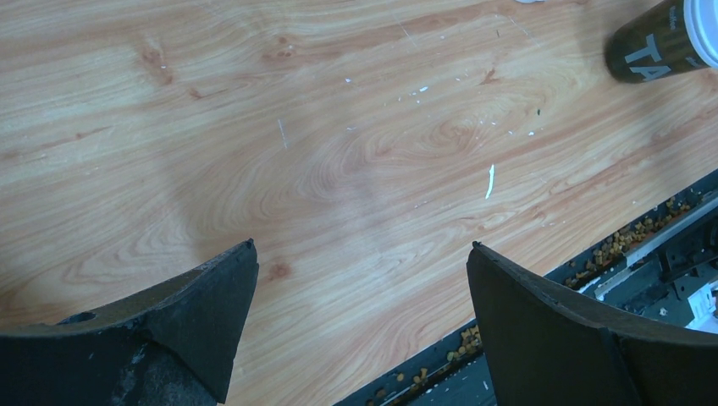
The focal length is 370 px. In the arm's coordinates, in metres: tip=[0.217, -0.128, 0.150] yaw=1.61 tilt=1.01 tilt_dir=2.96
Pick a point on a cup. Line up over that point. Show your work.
Cup: pixel (664, 46)
Going straight down, the gripper lands at: (302, 242)
Offset right in the image ~ 0.328 m
Offset up in the image ~ 0.188 m
Image right, in the arm's axes = (cos(yaw), sin(yaw)) = (cos(1.61), sin(1.61)) = (-0.039, 0.999)
Image up, in the arm's axes = (-sin(yaw), cos(yaw)) = (-0.999, -0.039)
Move = offset right * image right + offset up * image up = 0.328 * (-0.039, 0.999) + 0.188 * (-0.999, -0.039) = (-0.201, 0.320) m
Target = tip + move = (0.217, -0.128) + (-0.201, 0.320) = (0.016, 0.192) m
Length of the move = sqrt((-0.201)**2 + 0.320**2) = 0.378 m
Lined up before the move (within 0.02 m)? 0.378 >= 0.02, so no
